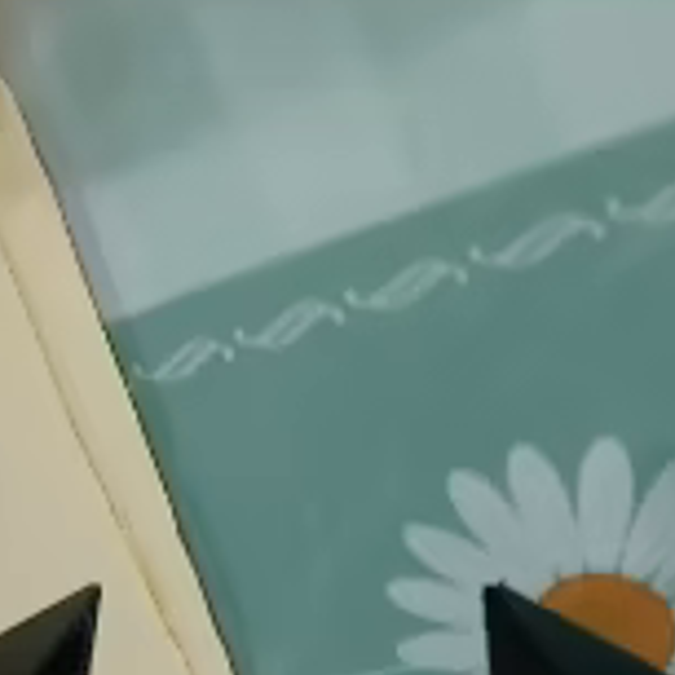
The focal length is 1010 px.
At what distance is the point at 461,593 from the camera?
0.30 m

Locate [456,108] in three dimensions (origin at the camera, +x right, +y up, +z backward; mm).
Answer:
(31, 61, -276)

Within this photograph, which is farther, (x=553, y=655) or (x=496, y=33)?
(x=496, y=33)

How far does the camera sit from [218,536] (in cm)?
31.9

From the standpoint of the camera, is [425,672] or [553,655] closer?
[553,655]

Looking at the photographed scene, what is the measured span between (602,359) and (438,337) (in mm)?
45

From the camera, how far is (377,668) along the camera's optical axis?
1.039ft

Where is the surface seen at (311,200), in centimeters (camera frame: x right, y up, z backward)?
(-0.8, 3.9, -29.2)

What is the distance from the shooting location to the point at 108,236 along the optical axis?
0.31 m

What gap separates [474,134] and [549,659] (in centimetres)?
15.8

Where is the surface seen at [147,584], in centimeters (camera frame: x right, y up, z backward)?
(-6.4, -8.3, -33.2)

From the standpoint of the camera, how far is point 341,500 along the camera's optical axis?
0.30 meters

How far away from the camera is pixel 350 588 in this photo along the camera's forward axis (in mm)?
312

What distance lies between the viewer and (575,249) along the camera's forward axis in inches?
10.81

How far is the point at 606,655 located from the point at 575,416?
13.3 centimetres

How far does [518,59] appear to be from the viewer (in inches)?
10.60

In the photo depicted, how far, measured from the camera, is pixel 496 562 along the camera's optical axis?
0.30 m

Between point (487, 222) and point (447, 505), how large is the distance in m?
0.08

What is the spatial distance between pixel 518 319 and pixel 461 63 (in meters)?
0.07

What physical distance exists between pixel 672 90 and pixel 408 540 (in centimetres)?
14.3

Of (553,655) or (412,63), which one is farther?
(412,63)
